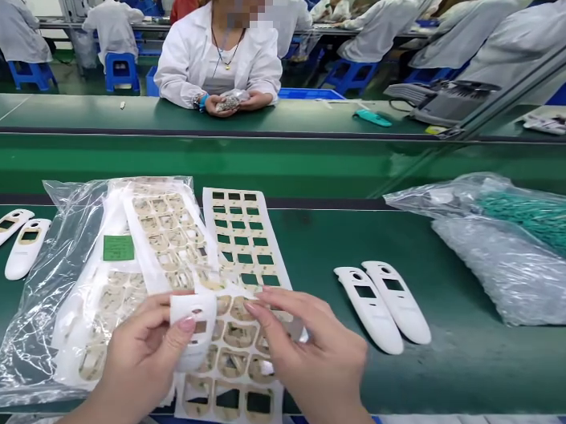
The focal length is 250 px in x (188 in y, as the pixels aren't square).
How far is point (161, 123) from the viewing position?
895 millimetres

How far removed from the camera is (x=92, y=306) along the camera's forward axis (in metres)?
0.253

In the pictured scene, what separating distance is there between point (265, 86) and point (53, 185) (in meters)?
0.909

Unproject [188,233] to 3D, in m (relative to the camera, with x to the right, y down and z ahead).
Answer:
(-0.141, 0.049, 0.386)

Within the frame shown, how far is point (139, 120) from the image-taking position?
34.20 inches

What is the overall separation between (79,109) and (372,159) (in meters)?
1.590

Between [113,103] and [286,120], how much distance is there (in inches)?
25.85

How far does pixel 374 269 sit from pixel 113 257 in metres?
0.392

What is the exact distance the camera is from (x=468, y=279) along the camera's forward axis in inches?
22.12

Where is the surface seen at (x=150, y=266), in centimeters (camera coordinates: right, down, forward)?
(-17.2, 10.5, 31.7)

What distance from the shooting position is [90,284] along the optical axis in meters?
0.268

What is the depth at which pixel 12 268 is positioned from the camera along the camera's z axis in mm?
243

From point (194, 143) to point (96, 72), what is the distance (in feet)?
10.198

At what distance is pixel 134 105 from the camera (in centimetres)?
84.0

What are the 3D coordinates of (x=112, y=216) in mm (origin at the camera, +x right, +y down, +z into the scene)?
(-258, 12, 341)

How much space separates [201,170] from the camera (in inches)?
48.89

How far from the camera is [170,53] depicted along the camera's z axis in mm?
754
